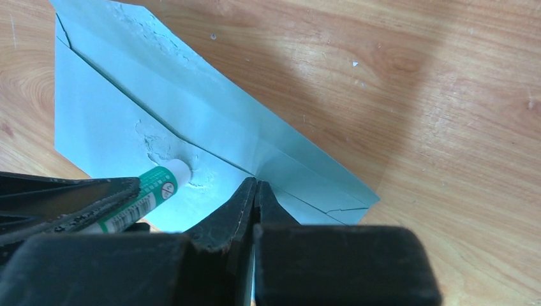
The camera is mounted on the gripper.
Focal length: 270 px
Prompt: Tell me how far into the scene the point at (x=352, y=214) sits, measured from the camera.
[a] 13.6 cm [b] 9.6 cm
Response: a

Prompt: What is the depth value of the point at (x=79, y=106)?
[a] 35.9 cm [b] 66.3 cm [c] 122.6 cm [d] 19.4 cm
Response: d

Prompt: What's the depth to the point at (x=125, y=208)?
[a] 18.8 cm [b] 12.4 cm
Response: b

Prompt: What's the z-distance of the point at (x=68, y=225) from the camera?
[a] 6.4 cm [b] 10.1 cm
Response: b

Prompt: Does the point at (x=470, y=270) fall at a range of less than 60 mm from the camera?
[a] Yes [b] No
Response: b

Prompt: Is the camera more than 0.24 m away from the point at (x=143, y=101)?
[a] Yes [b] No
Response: b

